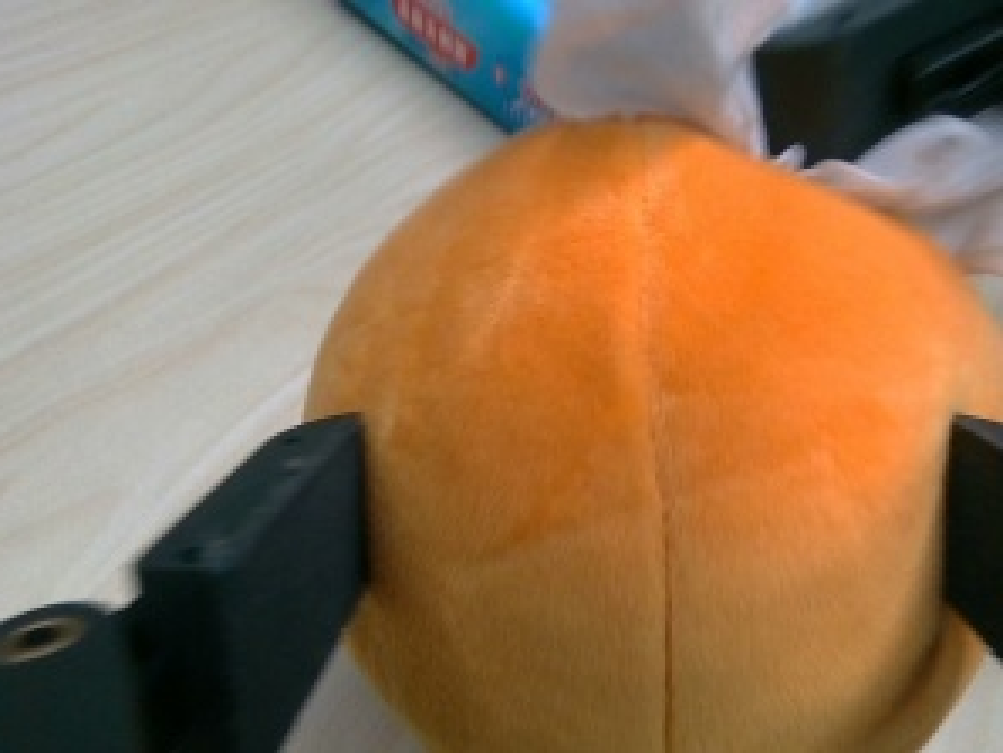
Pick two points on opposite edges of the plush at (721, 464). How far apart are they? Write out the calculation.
Actual size ≈ 6.8 cm
Edges: (369, 464), (943, 464)
Size in pixels = 943 − 369 = 574 px
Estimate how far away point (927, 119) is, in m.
0.107
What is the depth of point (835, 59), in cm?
9.8
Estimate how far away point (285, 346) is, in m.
0.206
